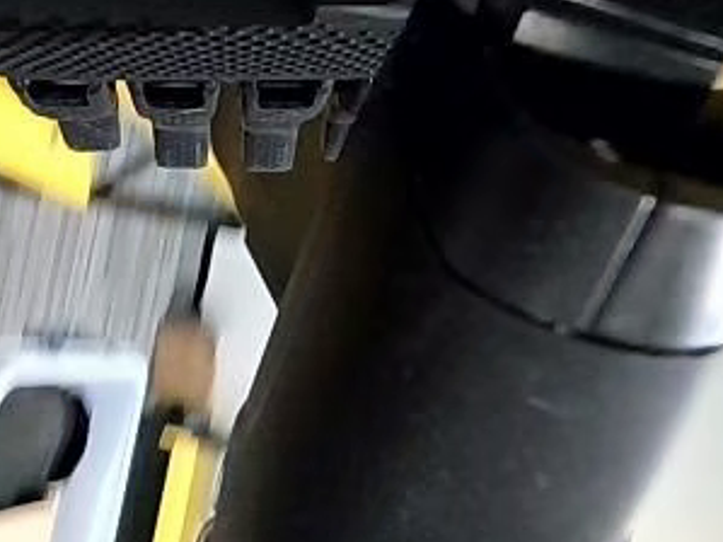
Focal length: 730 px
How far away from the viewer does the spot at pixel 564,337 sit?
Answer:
about 6.9 cm
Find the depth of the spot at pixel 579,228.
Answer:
about 6.4 cm
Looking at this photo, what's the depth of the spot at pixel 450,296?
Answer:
about 6.8 cm
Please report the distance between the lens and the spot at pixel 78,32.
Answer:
about 7.9 cm
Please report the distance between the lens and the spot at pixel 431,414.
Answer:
about 7.3 cm
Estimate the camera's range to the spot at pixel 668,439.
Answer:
about 7.8 cm
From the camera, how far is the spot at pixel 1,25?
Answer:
about 7.2 cm
